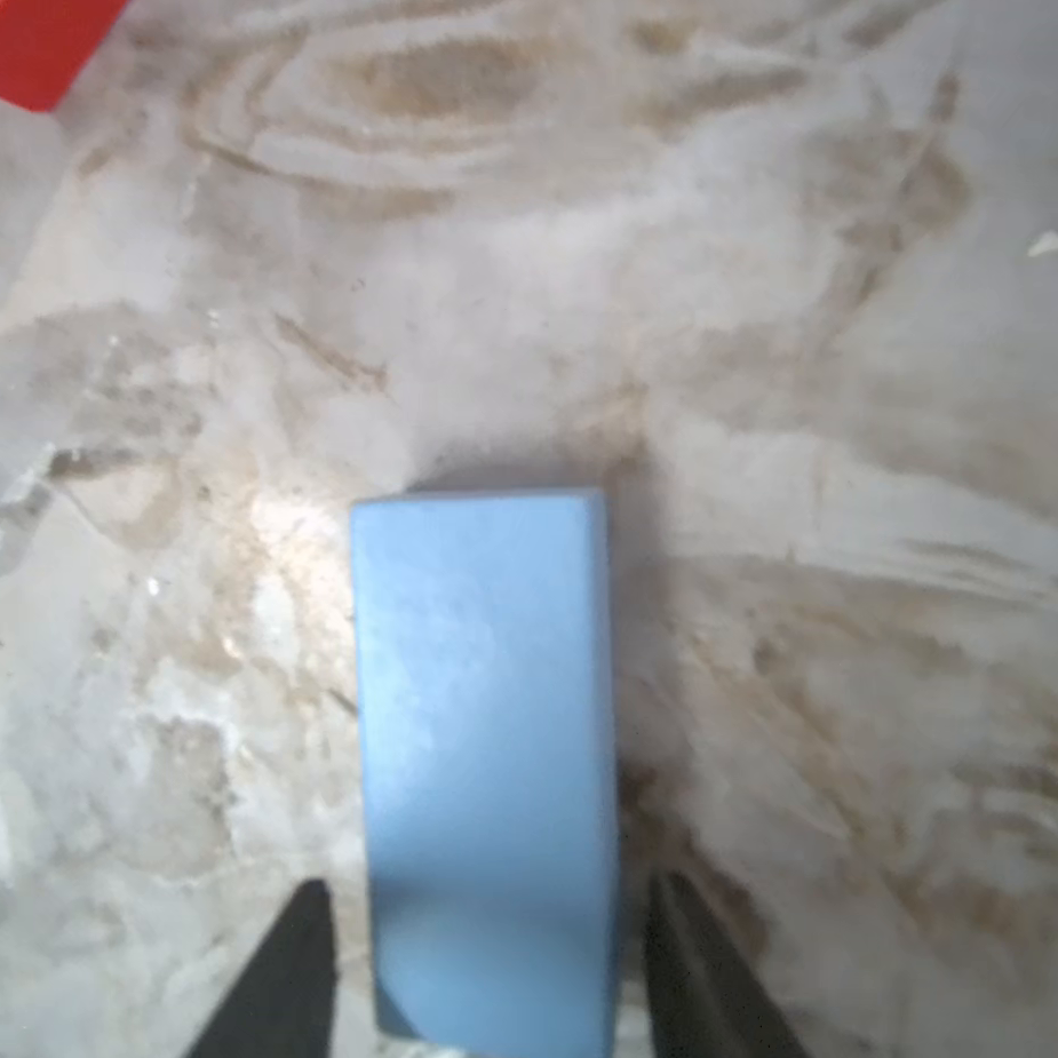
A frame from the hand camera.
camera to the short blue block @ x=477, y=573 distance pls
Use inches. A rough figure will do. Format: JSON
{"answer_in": 3}
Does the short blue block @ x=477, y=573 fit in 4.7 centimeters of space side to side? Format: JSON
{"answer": true}
